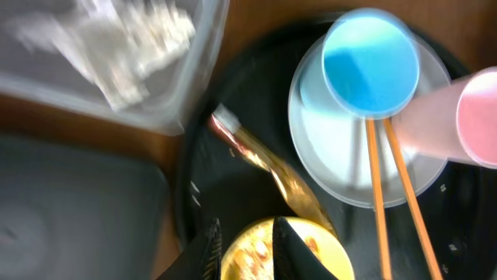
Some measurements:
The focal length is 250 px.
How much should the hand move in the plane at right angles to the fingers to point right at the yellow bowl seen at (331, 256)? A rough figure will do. right by 8 cm, down by 12 cm
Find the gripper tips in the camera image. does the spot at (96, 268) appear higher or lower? lower
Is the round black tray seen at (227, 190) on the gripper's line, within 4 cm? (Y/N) N
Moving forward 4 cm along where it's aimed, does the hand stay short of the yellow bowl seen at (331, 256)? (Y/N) Y
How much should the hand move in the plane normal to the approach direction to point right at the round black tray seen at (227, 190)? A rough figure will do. left by 2 cm, down by 8 cm
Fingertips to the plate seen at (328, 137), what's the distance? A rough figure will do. about 20 cm
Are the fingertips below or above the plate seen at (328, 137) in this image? below
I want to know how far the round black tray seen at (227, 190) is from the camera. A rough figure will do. about 25 cm
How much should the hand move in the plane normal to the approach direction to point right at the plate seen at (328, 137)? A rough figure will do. right by 9 cm, down by 4 cm
